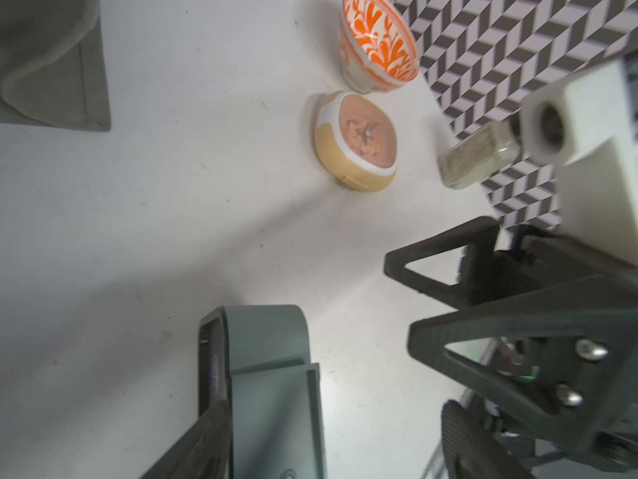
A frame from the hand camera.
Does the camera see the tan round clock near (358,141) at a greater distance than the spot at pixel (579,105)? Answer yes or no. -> Yes.
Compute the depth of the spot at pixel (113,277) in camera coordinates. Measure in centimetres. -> 18
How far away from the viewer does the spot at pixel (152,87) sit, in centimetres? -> 23
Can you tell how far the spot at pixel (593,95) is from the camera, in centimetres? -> 11
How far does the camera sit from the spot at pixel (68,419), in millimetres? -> 152
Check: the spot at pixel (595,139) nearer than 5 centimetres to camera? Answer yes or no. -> No.
